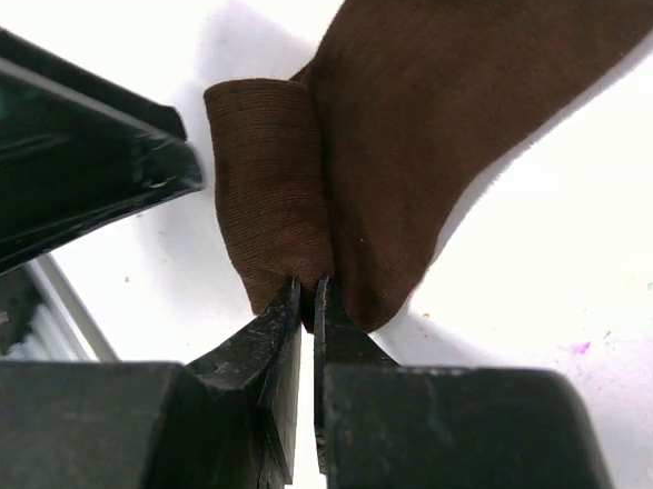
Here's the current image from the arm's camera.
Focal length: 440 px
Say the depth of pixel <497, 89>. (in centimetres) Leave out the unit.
12.5
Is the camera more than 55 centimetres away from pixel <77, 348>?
no
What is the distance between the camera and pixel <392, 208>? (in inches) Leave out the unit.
5.8
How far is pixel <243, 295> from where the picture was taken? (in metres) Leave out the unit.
0.197
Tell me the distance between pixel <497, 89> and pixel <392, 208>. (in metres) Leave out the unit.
0.048
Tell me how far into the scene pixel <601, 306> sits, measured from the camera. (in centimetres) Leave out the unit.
12.4
